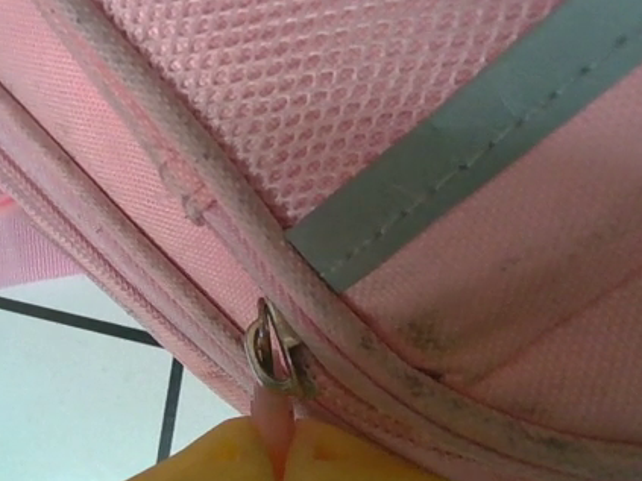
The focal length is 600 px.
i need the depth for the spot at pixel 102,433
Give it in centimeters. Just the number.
18.1
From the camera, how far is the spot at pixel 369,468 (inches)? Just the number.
2.9
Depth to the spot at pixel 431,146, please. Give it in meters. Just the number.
0.069
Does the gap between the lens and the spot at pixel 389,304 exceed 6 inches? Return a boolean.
false
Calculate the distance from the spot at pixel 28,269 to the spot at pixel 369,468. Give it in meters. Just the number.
0.150
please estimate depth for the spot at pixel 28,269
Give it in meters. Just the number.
0.185
